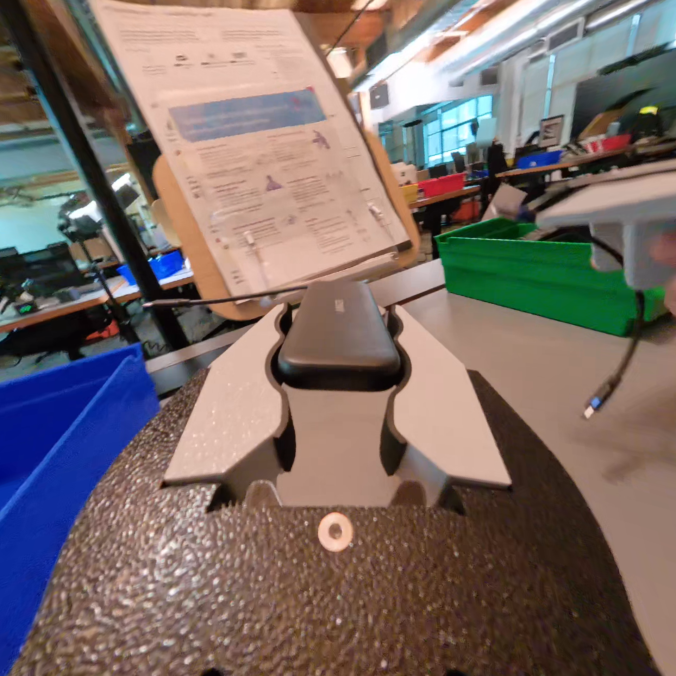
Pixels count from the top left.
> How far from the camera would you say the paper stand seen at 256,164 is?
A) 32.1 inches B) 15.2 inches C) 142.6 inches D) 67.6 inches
B
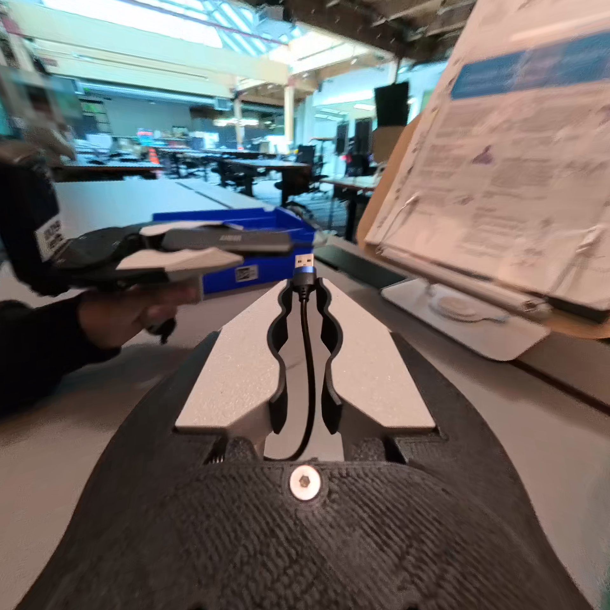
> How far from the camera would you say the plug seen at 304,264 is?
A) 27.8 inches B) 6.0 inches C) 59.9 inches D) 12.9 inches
B
